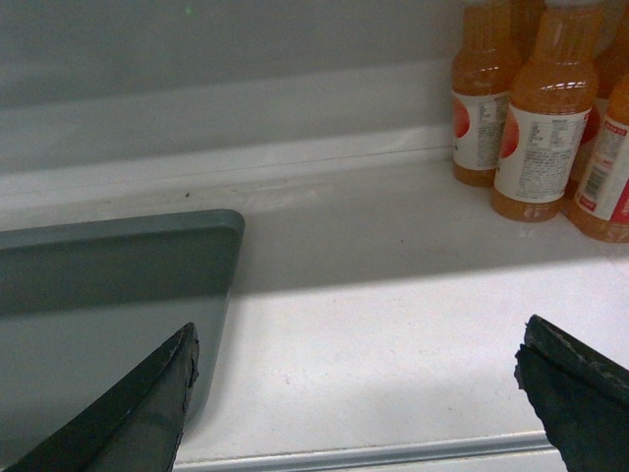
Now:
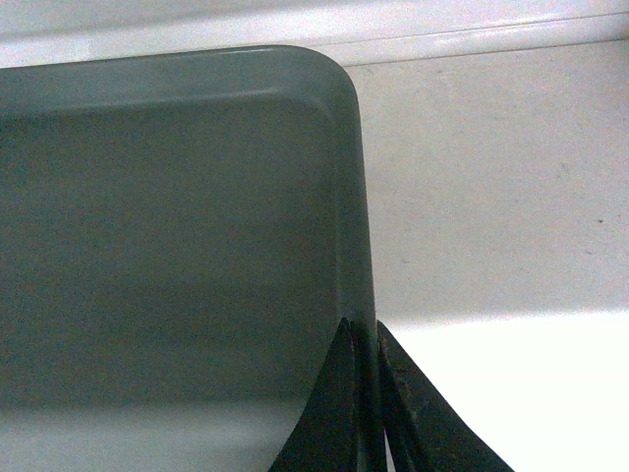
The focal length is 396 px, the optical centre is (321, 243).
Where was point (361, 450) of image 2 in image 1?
on the gripper
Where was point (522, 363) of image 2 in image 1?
[349, 305]
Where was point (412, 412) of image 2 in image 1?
on the gripper
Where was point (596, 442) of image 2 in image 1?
[382, 336]
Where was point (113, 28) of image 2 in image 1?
[129, 153]
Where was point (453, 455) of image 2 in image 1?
on the gripper
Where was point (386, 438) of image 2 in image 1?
on the gripper
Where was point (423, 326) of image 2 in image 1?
[295, 293]
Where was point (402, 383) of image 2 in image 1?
on the gripper
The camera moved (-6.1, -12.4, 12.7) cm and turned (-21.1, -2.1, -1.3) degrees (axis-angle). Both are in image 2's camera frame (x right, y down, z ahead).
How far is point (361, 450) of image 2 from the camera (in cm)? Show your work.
In image 1: it moves with the camera, so can't triangulate
Depth by eye ≈ 8.0 cm
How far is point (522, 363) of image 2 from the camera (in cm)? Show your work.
In image 1: (349, 305)
Lens distortion: small
Corrected for the turn = (349, 305) rotated by (21.1, 2.1, 1.3) degrees = (364, 158)
Disparity in y = 158 − 363 = -205 px
Pixels from centre = 158 − 243 = -85 px
Depth = (focal length × move down − pixels from centre × move ahead) ÷ disparity = (396 × (-12.4) − (-85) × 12.7) ÷ (-205) = (-4910.4 − (-1079.5)) ÷ (-205) = -3830.9 ÷ (-205) = 18.7 cm
